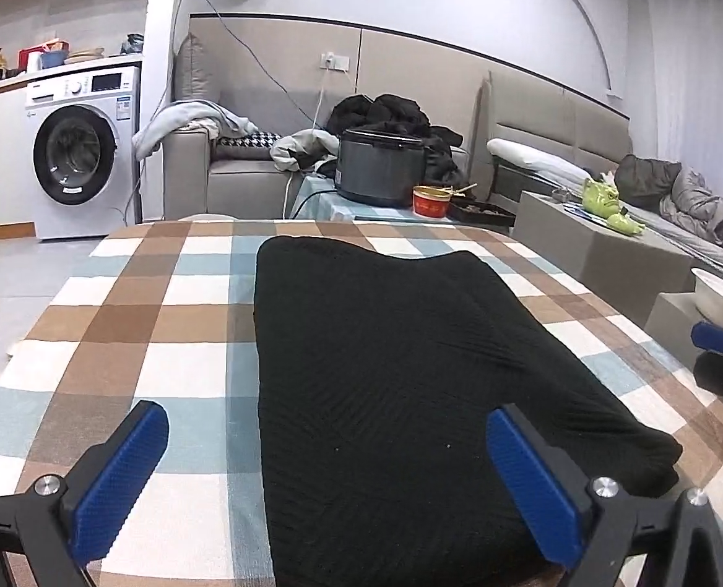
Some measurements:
- Hey, which is nearer the camera, the spot at pixel (49, 310) or the dark cooker pot seen at (380, 166)? Reply in plain English.
- Closer: the spot at pixel (49, 310)
- Answer this for the image: the desk seen at (139, 339) closer to the camera than the spot at pixel (452, 419)?
- nope
- the camera and the spot at pixel (426, 214) less than 2.8 m apart?
- yep
- What's the depth to the spot at pixel (423, 427) in m? Round it. Reply in plain English.
- It's about 0.24 m away.
- camera distance: the spot at pixel (96, 52) less than the spot at pixel (166, 502)?
- nope
